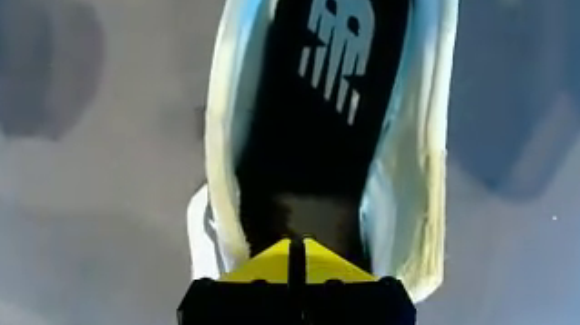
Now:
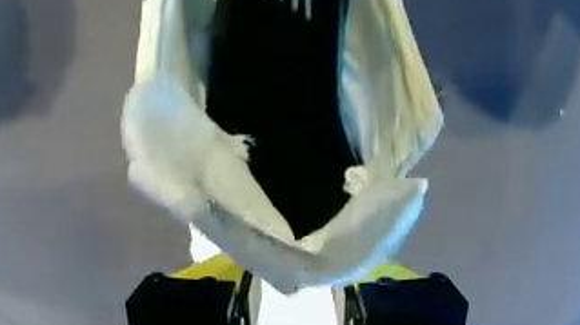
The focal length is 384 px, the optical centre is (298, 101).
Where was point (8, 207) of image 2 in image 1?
[3, 217]
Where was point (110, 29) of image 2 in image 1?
[139, 75]
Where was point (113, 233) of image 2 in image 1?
[110, 265]
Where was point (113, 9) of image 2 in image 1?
[146, 56]
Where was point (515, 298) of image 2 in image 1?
out of view
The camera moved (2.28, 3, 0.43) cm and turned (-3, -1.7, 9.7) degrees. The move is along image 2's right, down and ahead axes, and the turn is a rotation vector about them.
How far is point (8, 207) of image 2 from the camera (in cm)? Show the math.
Match in image 1: (3, 217)
Lens distortion: too large to triangulate
Depth ≈ 22.0 cm
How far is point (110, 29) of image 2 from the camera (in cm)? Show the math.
Match in image 1: (139, 75)
Lens distortion: too large to triangulate
Depth ≈ 19.4 cm
